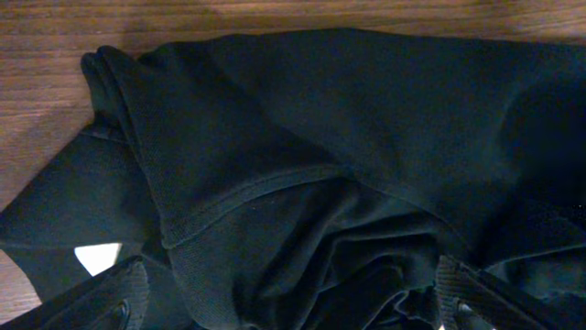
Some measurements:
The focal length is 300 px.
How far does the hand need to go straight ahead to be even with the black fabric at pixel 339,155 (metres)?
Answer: Close to 0.064 metres.
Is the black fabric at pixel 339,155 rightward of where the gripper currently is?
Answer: Yes.
